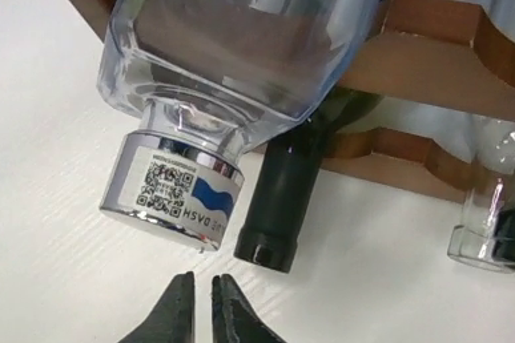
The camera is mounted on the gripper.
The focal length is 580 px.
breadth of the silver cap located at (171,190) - 2 cm.
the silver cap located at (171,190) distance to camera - 14 cm.
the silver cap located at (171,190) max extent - 3 cm.
